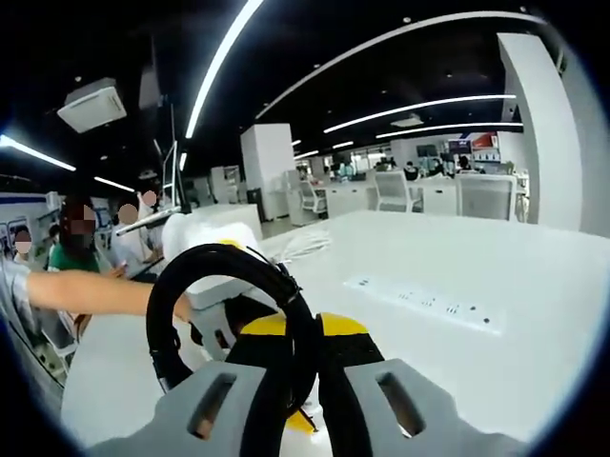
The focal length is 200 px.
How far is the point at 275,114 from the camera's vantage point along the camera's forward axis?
4.132m

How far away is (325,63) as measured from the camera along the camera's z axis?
2.210 m

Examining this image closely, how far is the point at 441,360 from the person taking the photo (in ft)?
0.487

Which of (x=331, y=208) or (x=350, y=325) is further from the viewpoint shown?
(x=331, y=208)

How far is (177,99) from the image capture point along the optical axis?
7.584 feet

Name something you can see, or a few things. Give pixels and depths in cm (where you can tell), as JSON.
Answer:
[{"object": "power strip", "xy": [427, 304], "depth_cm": 25.2}, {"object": "white counter", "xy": [534, 343]}, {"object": "black cable", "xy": [229, 263]}]

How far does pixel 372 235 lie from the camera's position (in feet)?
1.960

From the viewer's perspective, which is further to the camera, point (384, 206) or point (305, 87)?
point (305, 87)

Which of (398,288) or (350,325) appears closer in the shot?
(350,325)

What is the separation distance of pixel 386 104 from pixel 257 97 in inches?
110.66

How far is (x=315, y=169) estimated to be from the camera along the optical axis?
5.042m

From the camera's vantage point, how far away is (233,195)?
5153 mm

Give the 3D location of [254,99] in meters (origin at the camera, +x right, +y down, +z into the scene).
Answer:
(-0.953, -2.469, 3.230)

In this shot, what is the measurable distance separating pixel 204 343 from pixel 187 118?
4.276 meters

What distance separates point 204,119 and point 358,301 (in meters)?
4.697

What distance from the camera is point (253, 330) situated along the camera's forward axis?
0.086 m

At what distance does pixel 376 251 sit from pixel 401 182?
1.808 m

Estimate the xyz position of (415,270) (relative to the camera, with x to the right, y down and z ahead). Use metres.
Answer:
(0.222, 0.088, 0.355)
